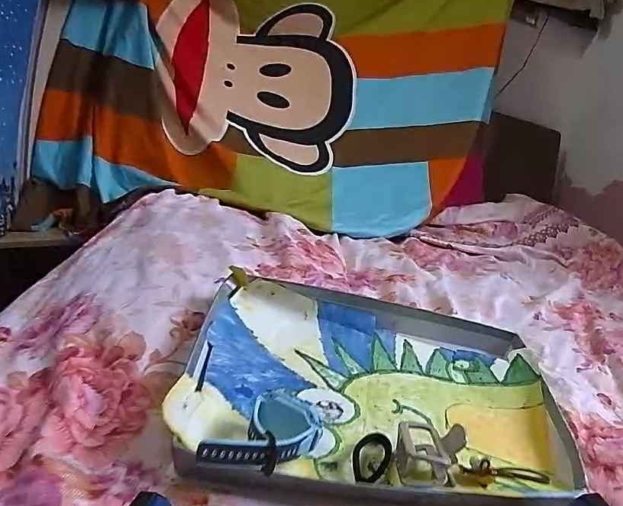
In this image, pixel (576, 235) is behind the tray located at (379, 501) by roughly 108.2 centimeters.
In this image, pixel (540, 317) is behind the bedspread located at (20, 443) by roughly 48.8 centimeters.
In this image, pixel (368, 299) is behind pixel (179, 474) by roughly 21.8 centimeters.
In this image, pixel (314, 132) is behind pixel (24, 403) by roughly 114.0 centimeters.
